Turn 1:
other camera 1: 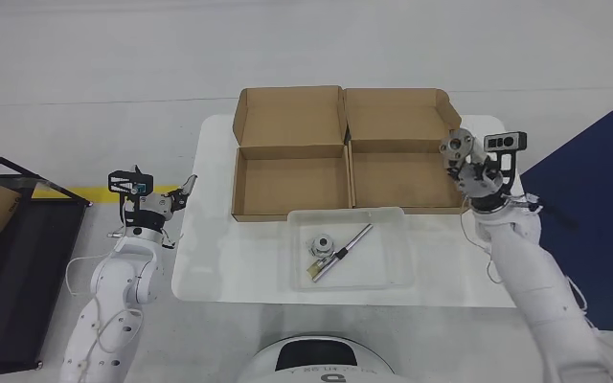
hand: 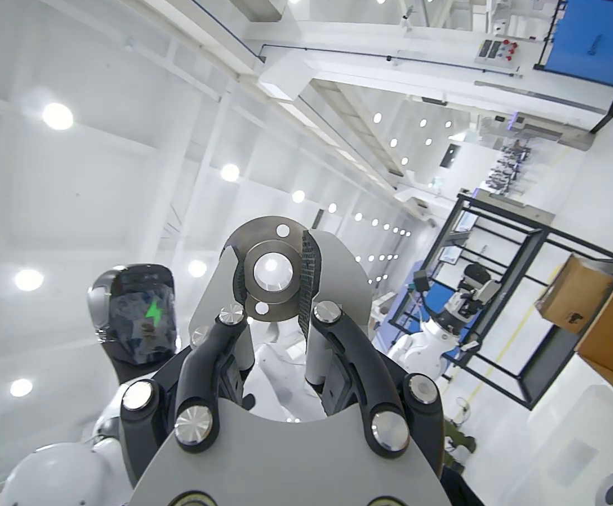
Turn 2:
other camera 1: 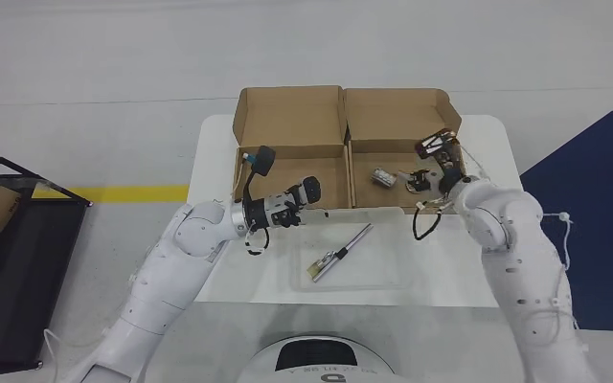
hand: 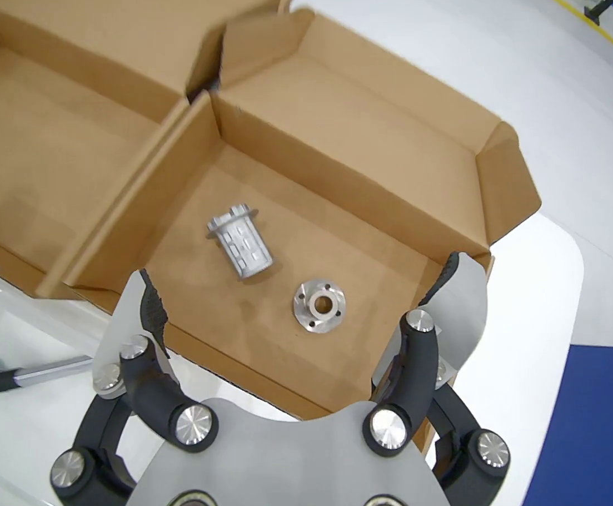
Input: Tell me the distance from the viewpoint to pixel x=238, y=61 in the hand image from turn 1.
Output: 317 cm
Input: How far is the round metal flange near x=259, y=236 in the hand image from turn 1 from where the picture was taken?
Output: 13 cm
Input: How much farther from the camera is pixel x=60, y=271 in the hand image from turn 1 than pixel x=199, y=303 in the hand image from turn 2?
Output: 293 cm
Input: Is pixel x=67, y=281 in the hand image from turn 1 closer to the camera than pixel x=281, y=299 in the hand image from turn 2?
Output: No
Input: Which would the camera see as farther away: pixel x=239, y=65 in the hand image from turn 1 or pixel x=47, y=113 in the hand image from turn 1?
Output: Pixel x=239, y=65 in the hand image from turn 1
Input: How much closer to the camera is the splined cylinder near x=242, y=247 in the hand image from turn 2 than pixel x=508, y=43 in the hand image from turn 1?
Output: 235 cm
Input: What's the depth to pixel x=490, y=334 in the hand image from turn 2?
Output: 32 cm
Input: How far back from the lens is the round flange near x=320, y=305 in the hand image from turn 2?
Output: 28 cm
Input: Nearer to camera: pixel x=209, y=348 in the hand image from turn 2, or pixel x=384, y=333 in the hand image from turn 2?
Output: Pixel x=209, y=348 in the hand image from turn 2
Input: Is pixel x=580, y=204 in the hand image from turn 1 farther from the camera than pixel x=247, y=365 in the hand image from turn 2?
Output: Yes
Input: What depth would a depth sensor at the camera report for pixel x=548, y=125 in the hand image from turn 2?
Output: 139 cm
